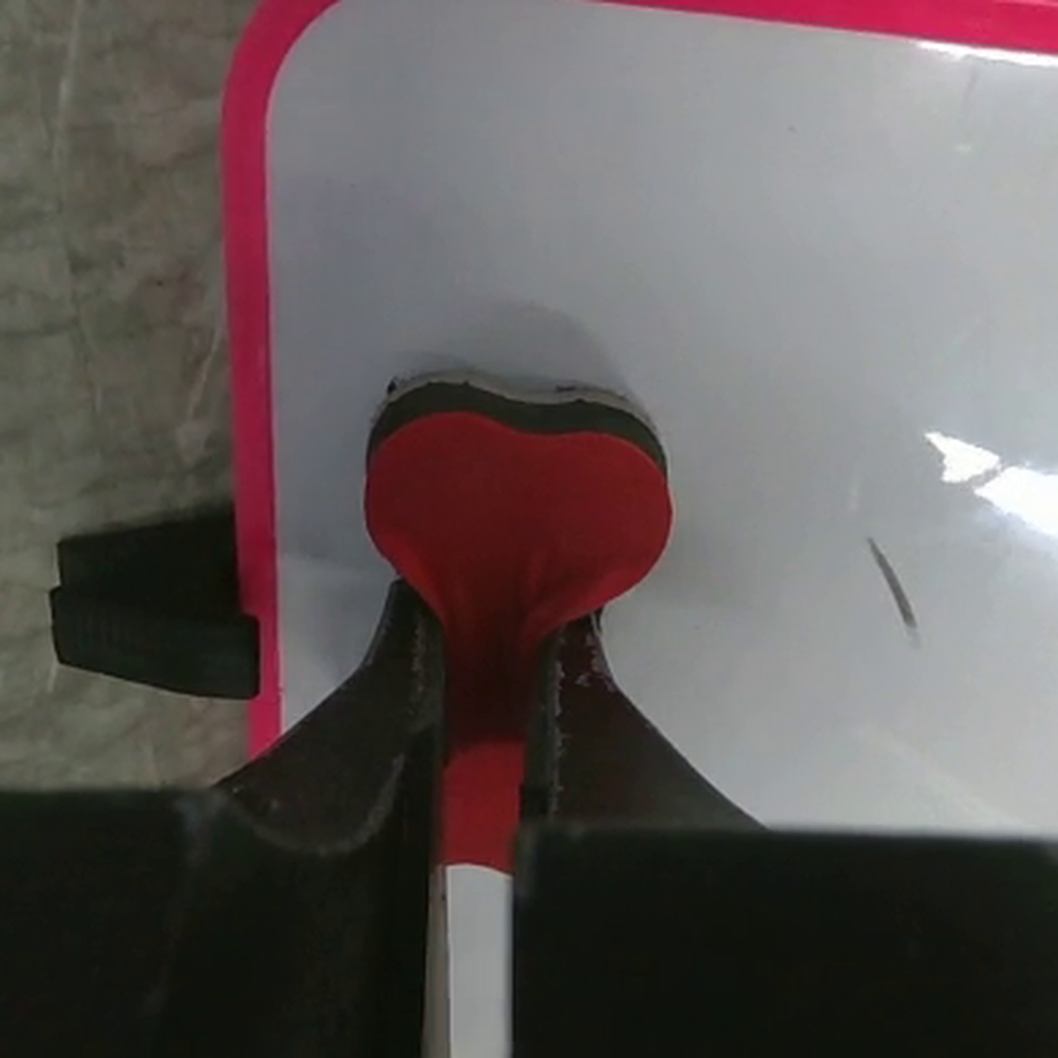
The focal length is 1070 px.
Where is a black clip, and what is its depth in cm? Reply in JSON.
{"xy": [139, 619], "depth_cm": 15.4}
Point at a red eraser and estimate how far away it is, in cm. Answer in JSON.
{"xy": [511, 508], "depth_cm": 12.5}
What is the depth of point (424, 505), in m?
0.125
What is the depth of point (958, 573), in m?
0.151
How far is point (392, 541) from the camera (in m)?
0.125
